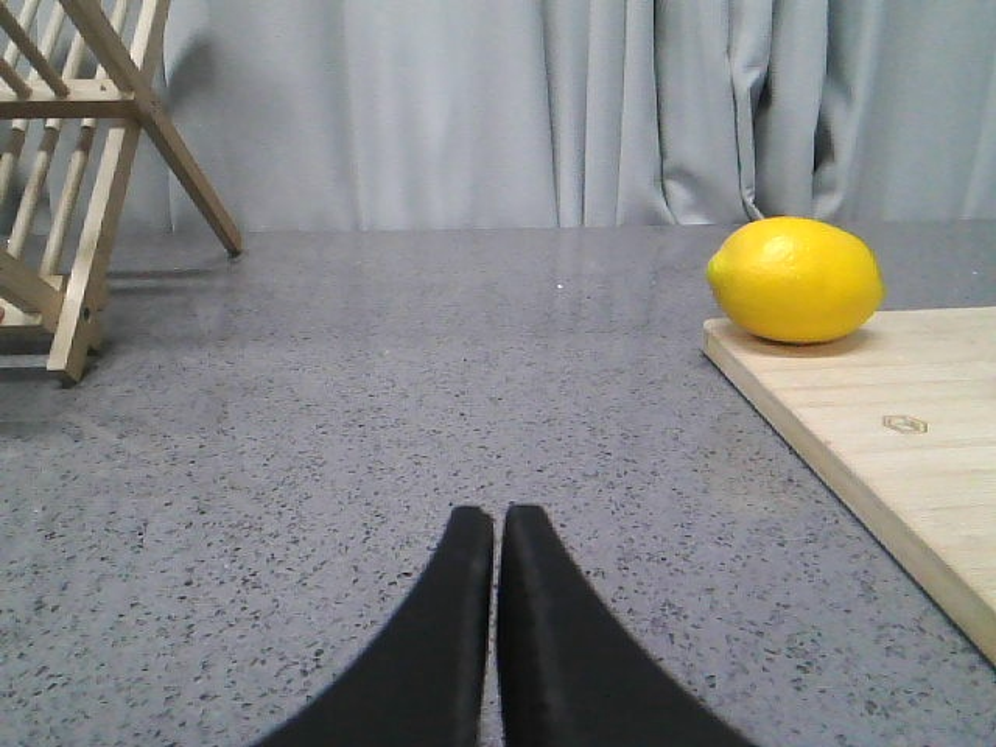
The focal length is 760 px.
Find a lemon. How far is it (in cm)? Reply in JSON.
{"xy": [794, 277], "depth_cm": 37.0}
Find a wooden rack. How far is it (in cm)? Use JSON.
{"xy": [78, 171], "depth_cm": 48.1}
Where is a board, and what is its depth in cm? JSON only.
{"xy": [894, 452], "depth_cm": 30.0}
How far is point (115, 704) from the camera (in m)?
0.212
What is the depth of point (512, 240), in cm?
70.2
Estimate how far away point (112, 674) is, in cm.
22.2
